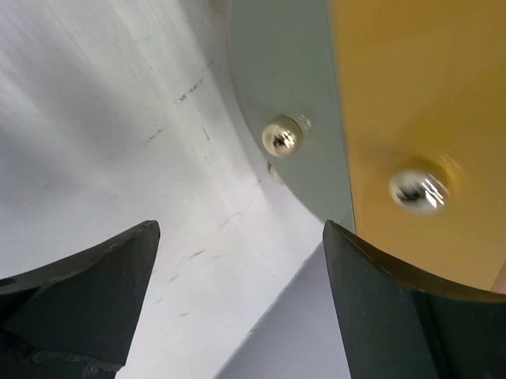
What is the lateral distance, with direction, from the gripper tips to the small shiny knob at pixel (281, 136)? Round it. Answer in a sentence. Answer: Measured left/right from the fingertips, the small shiny knob at pixel (281, 136) sits 0.02 metres to the right.
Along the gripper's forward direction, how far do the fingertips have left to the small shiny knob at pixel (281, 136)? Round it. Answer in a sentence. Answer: Along where the gripper points, the separation between its tips and the small shiny knob at pixel (281, 136) is 0.06 metres.
